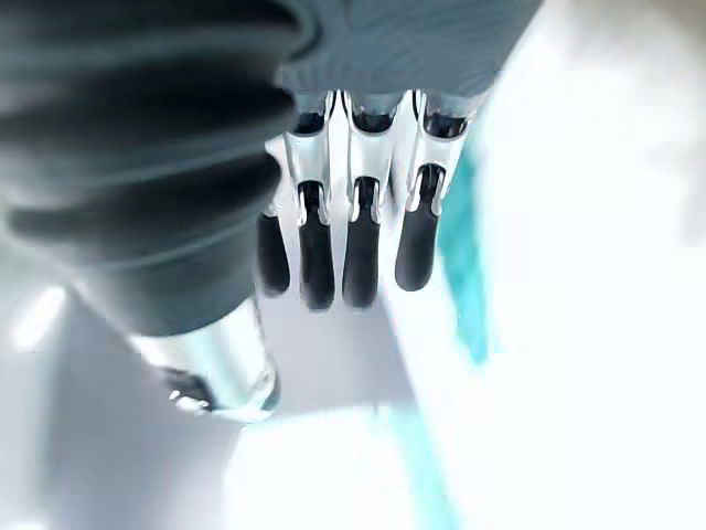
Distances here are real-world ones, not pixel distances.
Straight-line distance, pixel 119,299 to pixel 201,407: 0.138 m.
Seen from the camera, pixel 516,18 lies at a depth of 0.064 m.
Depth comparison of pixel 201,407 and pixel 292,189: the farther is pixel 201,407.
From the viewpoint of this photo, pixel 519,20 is 0.064 m away.
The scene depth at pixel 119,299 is 0.078 m.
